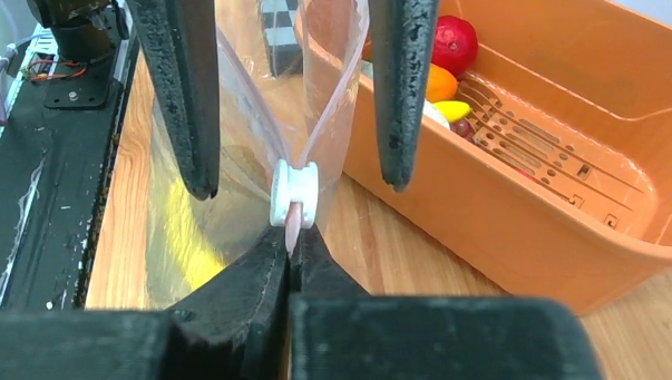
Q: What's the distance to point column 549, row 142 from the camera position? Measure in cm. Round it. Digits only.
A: 56
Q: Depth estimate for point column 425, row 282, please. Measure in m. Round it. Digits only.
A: 0.46
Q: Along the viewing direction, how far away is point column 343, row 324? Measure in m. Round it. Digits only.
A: 0.03
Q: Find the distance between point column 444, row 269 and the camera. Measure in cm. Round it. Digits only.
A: 47
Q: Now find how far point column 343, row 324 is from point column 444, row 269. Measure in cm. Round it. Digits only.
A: 46
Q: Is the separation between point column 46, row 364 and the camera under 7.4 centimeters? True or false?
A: True.
